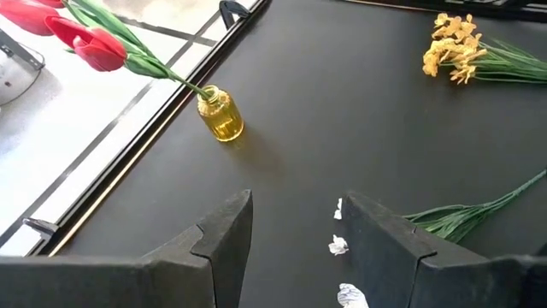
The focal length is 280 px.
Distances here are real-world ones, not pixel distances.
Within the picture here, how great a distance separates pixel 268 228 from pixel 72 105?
232.5cm

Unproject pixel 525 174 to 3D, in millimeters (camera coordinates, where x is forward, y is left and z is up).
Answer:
(369, -336, -24)

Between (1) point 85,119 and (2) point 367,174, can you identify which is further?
(1) point 85,119

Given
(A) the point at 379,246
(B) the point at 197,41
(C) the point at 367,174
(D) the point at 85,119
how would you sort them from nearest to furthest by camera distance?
(A) the point at 379,246 → (C) the point at 367,174 → (D) the point at 85,119 → (B) the point at 197,41

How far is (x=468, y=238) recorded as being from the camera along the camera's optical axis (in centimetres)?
34.4

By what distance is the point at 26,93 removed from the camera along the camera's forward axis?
7.466ft

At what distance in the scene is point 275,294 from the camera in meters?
0.356

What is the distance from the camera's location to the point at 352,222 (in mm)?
93

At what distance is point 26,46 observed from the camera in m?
2.683

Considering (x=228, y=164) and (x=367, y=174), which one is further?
(x=228, y=164)

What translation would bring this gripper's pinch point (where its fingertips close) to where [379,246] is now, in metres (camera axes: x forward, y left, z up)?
(-0.034, -0.018, -0.006)

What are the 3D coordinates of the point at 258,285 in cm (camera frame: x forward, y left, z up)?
(36.7, 2.2, -17.1)

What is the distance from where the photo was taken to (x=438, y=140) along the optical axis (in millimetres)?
418

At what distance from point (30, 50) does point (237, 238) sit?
3.615m

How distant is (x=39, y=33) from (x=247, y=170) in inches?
11.93

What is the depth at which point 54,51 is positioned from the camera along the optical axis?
2554mm

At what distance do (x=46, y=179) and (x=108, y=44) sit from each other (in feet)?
6.628

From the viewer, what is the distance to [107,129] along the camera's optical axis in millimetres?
1872

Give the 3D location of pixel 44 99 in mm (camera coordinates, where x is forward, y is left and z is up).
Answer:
(2189, 1846, 454)

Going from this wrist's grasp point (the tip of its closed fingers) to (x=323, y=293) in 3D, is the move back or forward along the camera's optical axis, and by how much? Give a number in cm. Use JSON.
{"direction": "forward", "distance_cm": 23.7}

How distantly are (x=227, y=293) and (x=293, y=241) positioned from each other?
1.084 ft

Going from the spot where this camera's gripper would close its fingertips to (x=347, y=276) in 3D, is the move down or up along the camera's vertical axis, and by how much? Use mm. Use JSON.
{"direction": "down", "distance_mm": 133}

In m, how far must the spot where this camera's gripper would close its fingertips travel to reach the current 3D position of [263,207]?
0.319

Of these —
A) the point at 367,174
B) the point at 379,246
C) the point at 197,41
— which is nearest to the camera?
the point at 379,246

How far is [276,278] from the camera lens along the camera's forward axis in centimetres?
36.6

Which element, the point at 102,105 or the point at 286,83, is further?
the point at 102,105

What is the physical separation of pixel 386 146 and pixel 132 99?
6.567ft
